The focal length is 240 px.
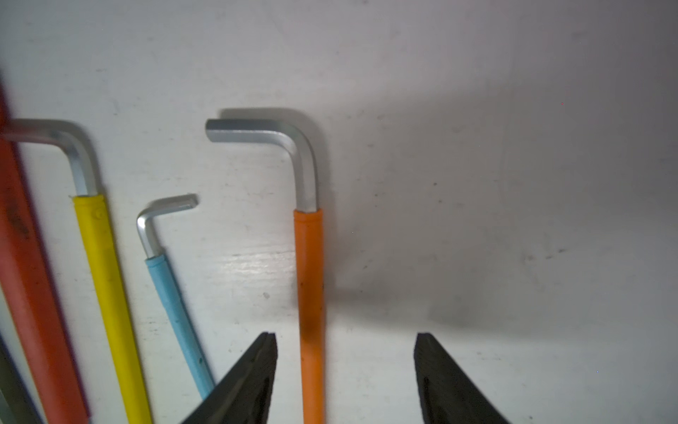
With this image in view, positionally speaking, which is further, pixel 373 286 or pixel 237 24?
pixel 373 286

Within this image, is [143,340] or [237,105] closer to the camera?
[237,105]

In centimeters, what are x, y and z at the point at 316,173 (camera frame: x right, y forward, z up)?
(-0.9, 9.7, 1.4)

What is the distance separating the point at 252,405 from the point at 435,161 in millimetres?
104

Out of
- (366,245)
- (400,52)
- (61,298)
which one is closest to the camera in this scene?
(400,52)

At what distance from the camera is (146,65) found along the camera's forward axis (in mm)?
91

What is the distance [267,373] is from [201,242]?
6.0cm

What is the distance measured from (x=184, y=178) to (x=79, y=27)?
0.06 metres

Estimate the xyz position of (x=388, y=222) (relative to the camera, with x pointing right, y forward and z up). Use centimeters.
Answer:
(2.1, 10.0, -0.5)

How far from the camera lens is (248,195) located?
10.2 cm

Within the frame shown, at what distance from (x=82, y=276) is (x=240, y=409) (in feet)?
0.37

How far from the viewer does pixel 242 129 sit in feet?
0.30

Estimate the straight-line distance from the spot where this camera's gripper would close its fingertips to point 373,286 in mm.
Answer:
27

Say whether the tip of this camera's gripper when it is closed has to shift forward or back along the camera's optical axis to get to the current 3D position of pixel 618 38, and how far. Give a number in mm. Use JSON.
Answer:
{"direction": "back", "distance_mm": 17}

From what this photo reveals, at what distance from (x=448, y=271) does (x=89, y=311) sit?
183 millimetres

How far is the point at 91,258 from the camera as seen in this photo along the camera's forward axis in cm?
10.7

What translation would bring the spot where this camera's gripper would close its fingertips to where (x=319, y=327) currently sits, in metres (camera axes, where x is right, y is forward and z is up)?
(-0.010, 0.014, 0.001)

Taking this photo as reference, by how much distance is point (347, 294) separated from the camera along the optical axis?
110mm

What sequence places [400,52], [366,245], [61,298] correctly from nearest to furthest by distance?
[400,52], [366,245], [61,298]

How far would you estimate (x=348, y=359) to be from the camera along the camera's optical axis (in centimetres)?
12.0

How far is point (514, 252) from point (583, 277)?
0.101ft

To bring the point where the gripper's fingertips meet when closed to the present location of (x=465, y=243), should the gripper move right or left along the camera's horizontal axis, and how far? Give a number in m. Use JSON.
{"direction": "right", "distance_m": 0.052}

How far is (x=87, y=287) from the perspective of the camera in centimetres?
12.1

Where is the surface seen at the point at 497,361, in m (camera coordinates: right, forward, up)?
(0.075, 0.113, -0.067)

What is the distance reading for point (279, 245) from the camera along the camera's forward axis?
0.350 feet

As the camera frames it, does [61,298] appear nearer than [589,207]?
No

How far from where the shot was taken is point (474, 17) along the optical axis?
79mm
